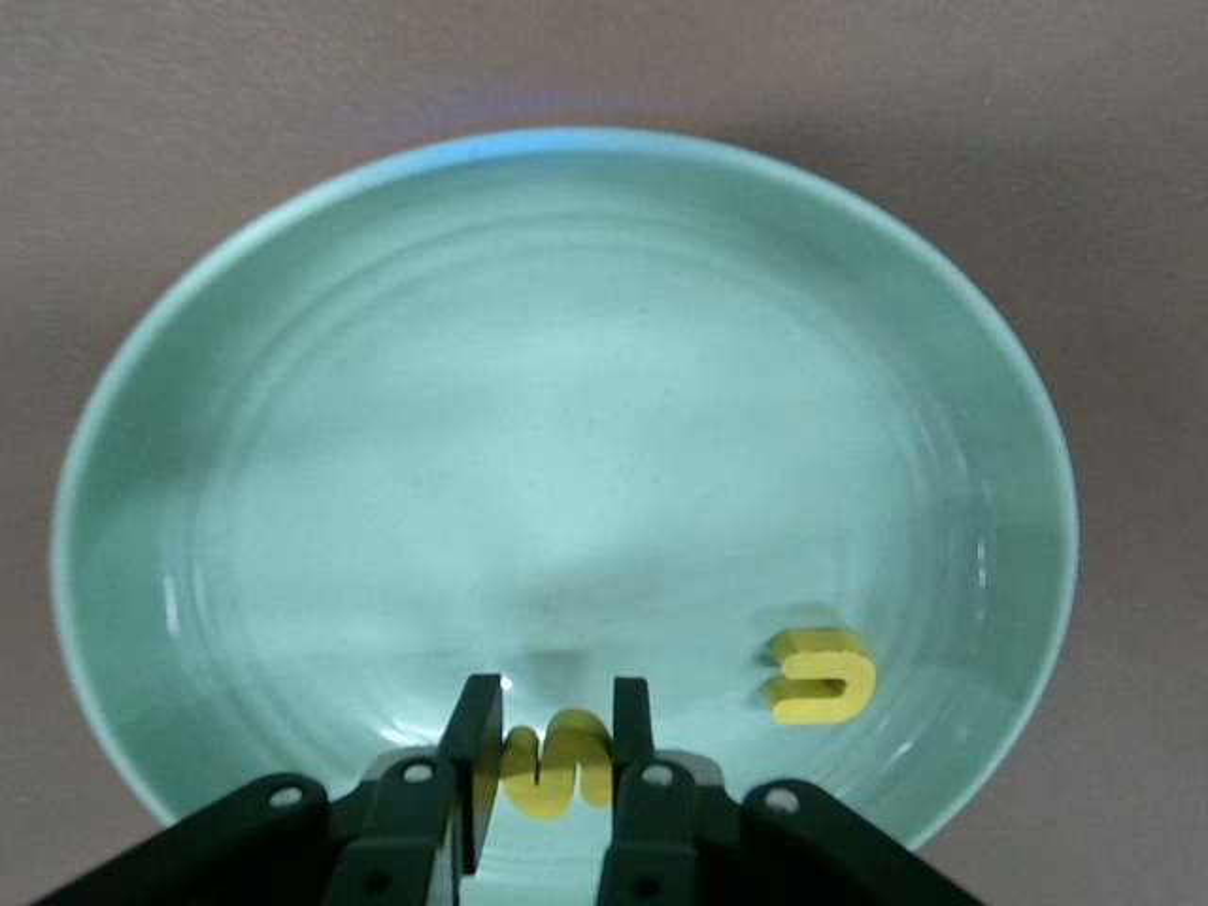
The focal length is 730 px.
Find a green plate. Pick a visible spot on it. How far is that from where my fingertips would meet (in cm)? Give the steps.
Where the fingertips would meet: at (560, 722), depth ≈ 16.4 cm
Green plate: at (567, 378), depth ≈ 14.5 cm
Forward = object depth - fingertip depth = 14.5 - 16.4 = -1.9 cm
Right of the fingertips ≈ 0.3 cm
Down from the fingertips ≈ -7.5 cm
Total distance = √(forward² + right² + down²) = √((-1.9)² + 0.3² + (-7.5)²) = 7.7 cm
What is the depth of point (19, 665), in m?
0.169
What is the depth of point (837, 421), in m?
0.151
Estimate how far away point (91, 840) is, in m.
0.194
